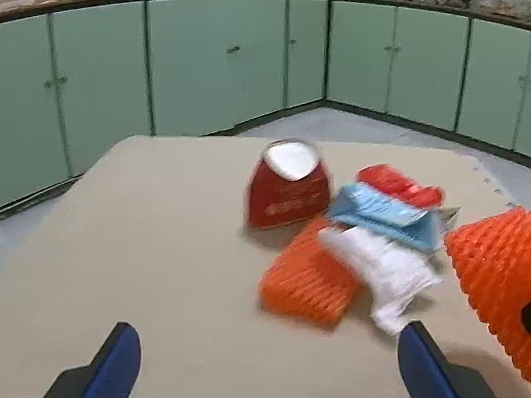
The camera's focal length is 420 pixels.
<question>The arm nudges the light blue wrapper directly toward the squat red paper cup. In which image direction does the light blue wrapper move, right or left?
a: left
b: right</question>
<answer>a</answer>
<question>If the picture were rotated 90 degrees to the left, would the squat red paper cup sit above or below the light blue wrapper?
a: below
b: above</question>
<answer>a</answer>
